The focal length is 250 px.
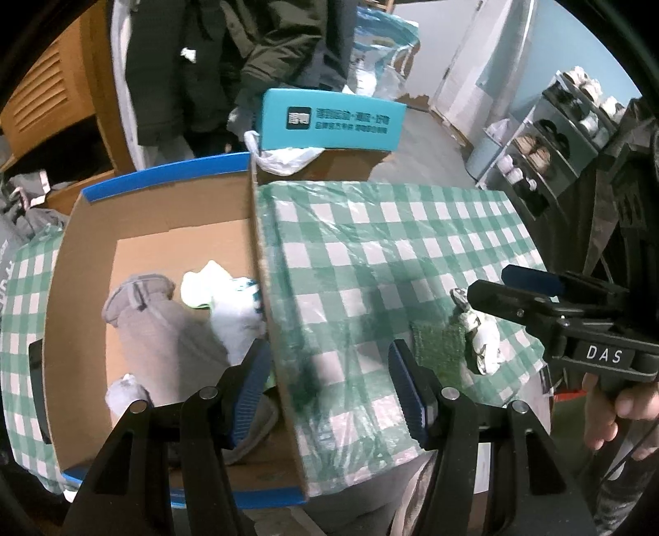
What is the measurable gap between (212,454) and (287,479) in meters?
0.151

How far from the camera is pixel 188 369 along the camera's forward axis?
19.8cm

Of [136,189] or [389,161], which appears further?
[389,161]

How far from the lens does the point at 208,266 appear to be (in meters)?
0.277

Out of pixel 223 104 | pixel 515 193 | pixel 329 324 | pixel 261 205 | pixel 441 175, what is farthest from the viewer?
pixel 441 175

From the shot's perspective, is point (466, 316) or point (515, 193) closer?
point (466, 316)

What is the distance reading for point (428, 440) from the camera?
2.44 inches

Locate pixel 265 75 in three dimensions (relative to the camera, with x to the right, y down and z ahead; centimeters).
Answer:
(-11.7, -38.1, 35.0)

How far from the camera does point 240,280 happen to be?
9.24 inches

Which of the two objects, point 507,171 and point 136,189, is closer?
point 136,189

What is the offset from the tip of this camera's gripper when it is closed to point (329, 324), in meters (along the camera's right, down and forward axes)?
(0.002, 0.017, 0.154)

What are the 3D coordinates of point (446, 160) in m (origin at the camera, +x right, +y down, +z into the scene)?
(0.692, -0.685, 1.239)

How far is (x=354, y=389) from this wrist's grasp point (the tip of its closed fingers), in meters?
0.156

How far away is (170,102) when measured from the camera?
34.8 centimetres

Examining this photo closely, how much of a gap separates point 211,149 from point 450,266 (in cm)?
81.2

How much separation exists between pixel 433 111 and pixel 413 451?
2113 mm

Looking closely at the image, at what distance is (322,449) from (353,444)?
0.109ft

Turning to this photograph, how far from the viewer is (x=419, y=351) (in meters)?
0.298

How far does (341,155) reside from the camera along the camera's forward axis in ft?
1.853

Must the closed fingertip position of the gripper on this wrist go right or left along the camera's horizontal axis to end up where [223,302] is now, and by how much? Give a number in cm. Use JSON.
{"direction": "left", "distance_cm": 9.4}

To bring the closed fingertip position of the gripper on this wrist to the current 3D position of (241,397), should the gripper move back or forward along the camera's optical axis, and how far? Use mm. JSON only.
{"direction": "back", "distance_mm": 56}

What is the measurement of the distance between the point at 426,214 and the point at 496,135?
115.5cm

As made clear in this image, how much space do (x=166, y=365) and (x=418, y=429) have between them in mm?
221

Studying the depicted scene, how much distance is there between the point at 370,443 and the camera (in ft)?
0.743

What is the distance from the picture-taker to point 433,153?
4.061 feet

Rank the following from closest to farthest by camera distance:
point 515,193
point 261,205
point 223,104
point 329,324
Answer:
point 329,324 < point 261,205 < point 223,104 < point 515,193

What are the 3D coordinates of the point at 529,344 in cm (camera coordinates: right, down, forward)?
(36.2, 11.9, 33.5)
